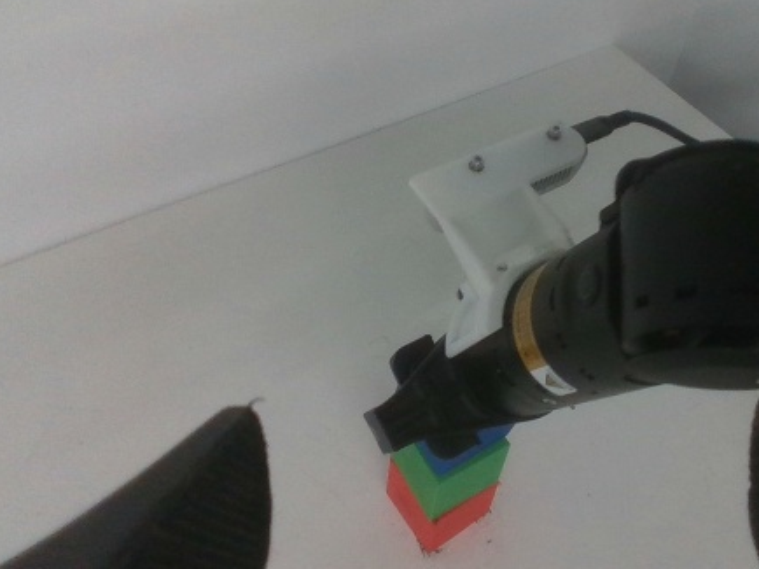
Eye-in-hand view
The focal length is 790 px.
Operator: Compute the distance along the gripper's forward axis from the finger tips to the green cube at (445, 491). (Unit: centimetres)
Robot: 25.6
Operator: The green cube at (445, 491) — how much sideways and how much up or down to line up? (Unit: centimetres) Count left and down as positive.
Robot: +2.4, +20.2
